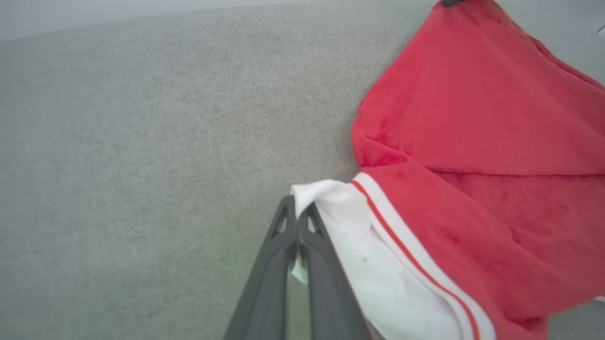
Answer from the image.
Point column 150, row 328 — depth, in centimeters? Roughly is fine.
around 13 cm
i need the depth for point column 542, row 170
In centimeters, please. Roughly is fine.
around 20 cm
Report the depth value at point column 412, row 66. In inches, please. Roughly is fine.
around 9 in
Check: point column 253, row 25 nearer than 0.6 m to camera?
yes
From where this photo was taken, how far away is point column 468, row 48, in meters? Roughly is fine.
around 0.26 m
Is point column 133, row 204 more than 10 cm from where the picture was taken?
yes
